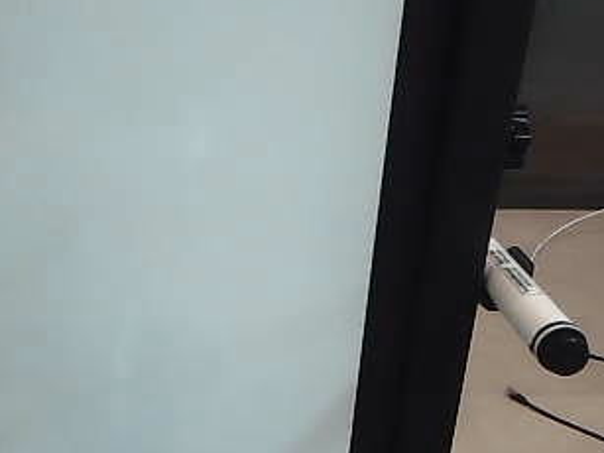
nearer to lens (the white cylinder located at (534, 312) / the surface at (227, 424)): The white cylinder located at (534, 312).
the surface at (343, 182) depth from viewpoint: 11.9 in.
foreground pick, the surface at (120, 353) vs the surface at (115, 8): The surface at (115, 8).
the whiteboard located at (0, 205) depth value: 11.5 in.
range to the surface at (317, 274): 12.5 in.
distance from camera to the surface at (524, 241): 93.5 in.
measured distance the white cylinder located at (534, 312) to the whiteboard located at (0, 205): 6.9 in.
